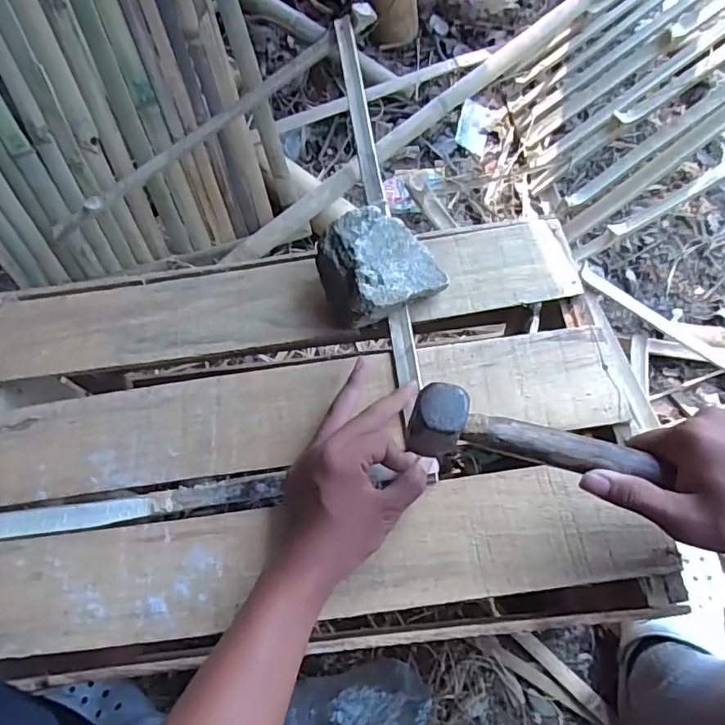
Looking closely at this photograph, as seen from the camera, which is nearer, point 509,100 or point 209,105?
point 209,105

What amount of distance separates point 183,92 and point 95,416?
48.3 centimetres

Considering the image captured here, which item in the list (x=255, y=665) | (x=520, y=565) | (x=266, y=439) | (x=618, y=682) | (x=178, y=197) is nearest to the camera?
(x=255, y=665)

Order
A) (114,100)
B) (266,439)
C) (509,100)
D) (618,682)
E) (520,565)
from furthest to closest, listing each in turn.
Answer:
(509,100) > (114,100) > (618,682) > (266,439) > (520,565)

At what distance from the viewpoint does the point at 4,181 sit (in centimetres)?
79.5

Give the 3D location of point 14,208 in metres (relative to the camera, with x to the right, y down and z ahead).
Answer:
(-0.511, -0.226, 0.819)

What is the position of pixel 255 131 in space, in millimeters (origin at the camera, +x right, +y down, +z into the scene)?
(-156, -337, 815)

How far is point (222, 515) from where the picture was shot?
1.545 ft

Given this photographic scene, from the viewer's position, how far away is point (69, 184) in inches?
31.55

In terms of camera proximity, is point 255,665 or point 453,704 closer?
point 255,665

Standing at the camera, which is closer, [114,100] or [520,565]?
[520,565]

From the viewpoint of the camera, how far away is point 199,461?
0.488 m

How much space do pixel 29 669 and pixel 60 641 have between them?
5.3 centimetres

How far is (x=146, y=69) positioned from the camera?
74.0 centimetres

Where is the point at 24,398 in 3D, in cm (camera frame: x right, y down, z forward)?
(-35.0, 3.7, 57.7)

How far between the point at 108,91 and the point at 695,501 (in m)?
0.818

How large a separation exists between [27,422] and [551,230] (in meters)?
0.532

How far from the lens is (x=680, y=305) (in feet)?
2.848

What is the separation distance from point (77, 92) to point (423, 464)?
68.3cm

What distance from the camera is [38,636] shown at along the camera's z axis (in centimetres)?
44.1

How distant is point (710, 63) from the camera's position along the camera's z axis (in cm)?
76.2

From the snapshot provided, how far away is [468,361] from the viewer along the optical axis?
49.7cm

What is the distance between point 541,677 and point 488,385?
43.9 centimetres
